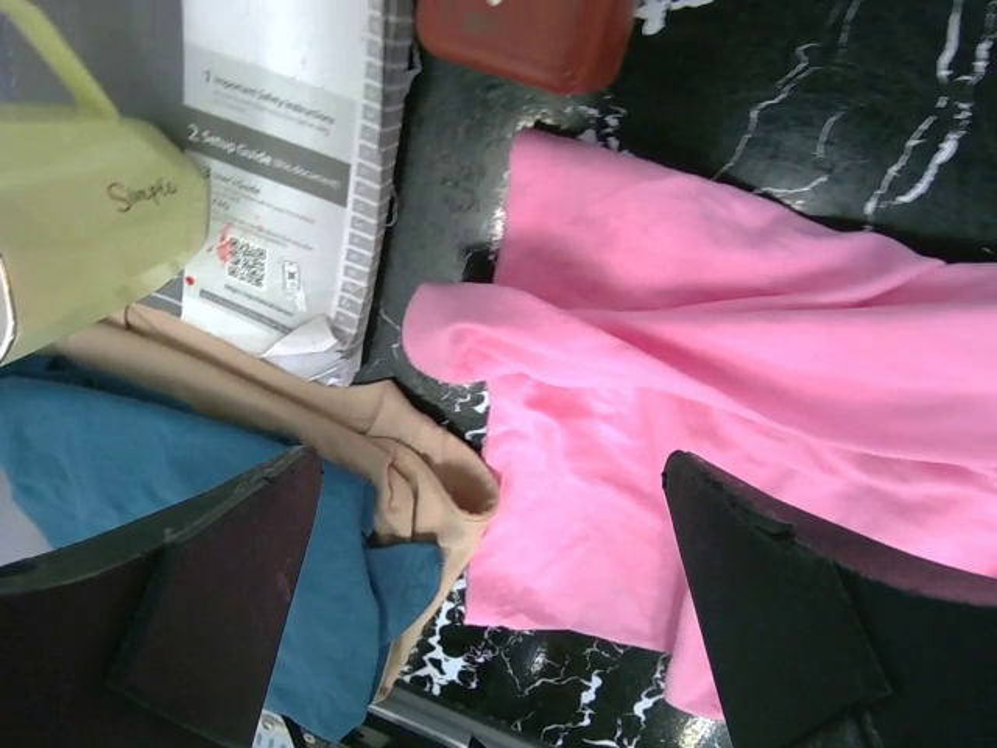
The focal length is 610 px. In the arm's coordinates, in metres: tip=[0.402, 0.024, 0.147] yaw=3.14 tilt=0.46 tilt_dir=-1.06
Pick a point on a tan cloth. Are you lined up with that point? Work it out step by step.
Tan cloth: at (438, 491)
Going straight down, the gripper lands at: (553, 322)
Offset right in the picture ≈ -0.057 m
Offset up in the picture ≈ -0.107 m
Picture right, in the arm's axes = (cos(yaw), sin(yaw)) = (cos(3.14), sin(3.14)) = (-1.000, 0.002)
Picture up, in the arm's axes = (-sin(yaw), cos(yaw)) = (-0.002, -1.000)
Move = offset right * picture right + offset up * picture up = -0.057 * (-1.000, 0.002) + (-0.107) * (-0.002, -1.000) = (0.057, 0.107) m
Target = tip + move = (0.402, 0.024) + (0.057, 0.107) = (0.459, 0.131) m
Distance to move = sqrt(0.057^2 + 0.107^2) = 0.121 m
Lined up (within 0.02 m)? 0.121 >= 0.02, so no
